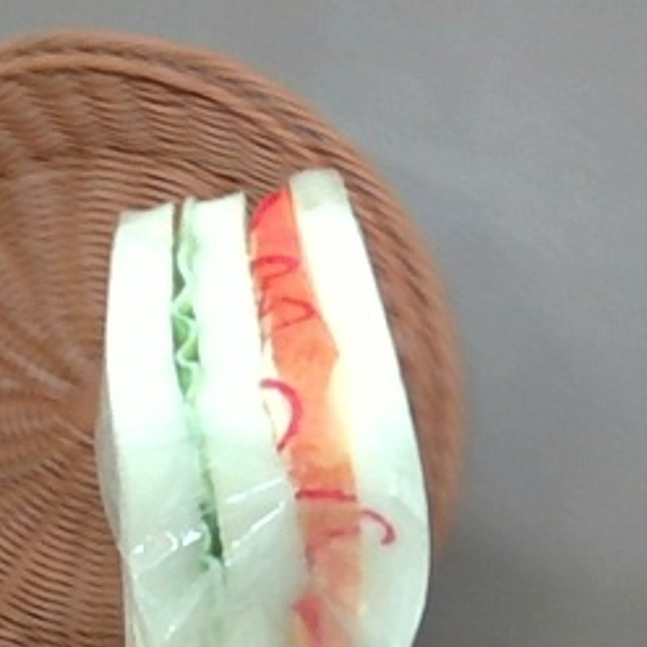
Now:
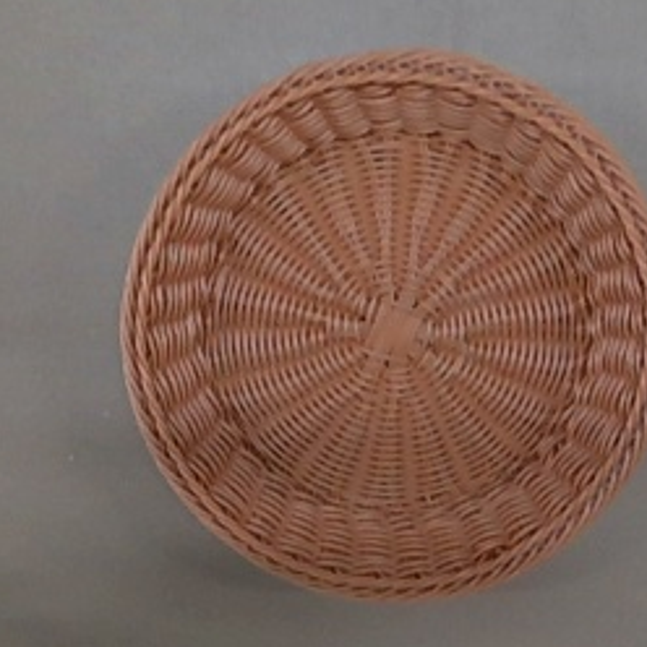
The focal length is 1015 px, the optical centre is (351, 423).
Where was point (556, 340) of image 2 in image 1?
hidden
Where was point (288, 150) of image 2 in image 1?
[44, 136]
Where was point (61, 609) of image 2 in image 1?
out of view
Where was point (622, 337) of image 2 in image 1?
hidden
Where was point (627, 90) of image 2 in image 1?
[492, 206]
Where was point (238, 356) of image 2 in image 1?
out of view
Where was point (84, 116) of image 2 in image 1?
out of view
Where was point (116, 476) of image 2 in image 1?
out of view
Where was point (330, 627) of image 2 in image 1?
out of view
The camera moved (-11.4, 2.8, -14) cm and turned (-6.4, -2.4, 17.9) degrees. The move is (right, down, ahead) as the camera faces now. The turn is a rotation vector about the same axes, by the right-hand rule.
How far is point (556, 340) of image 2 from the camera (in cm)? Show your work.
Match in image 1: hidden, so can't triangulate
Estimated depth ≈ 57.5 cm
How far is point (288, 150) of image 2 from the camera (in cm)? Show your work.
Match in image 1: (44, 136)
Lens distortion: small
Without the rotation = (44, 136) rotated by (6.4, 2.4, -17.9) degrees = (-12, 122)
Shift in x = -12 − 288 = -300 px
Pixels from centre = -12 − 351 = -363 px
Depth = (focal length × move right − pixels from centre × move ahead) ÷ shift = (1015 × (-11.4) − (-363) × (-14)) ÷ (-300) = (-11571 − 5082) ÷ (-300) = -16653 ÷ (-300) = 55.5 cm
